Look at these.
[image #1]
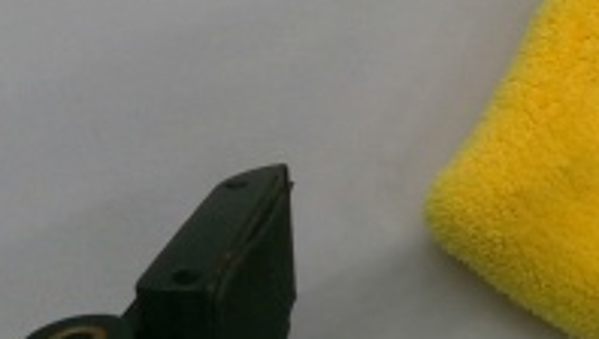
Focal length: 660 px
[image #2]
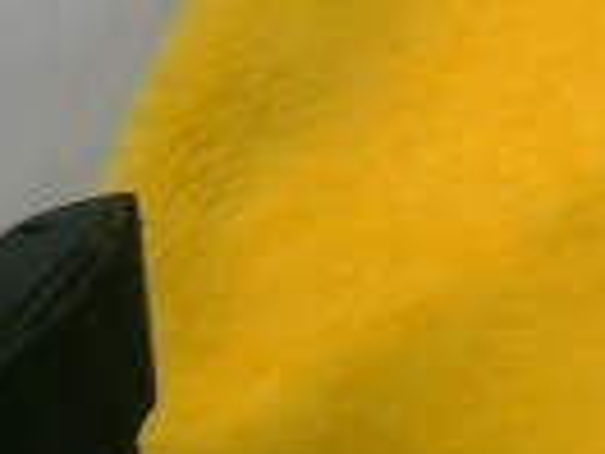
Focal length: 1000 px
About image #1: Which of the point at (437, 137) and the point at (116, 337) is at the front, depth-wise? point at (116, 337)
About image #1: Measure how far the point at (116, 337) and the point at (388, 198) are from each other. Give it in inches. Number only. 3.4
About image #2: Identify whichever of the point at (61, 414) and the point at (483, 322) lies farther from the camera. point at (483, 322)
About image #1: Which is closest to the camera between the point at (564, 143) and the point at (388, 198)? point at (564, 143)
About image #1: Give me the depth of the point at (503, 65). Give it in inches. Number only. 6.4
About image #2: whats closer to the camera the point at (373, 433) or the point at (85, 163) point at (373, 433)
